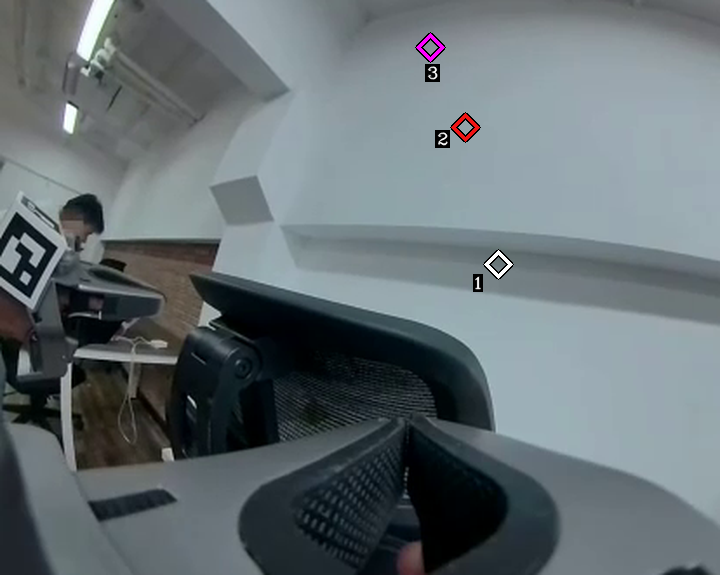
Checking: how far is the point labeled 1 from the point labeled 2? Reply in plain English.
About 53.2 centimeters.
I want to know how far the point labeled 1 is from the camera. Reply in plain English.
Approximately 80.5 centimeters.
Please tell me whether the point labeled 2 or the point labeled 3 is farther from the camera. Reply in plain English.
Looks like the point labeled 3.
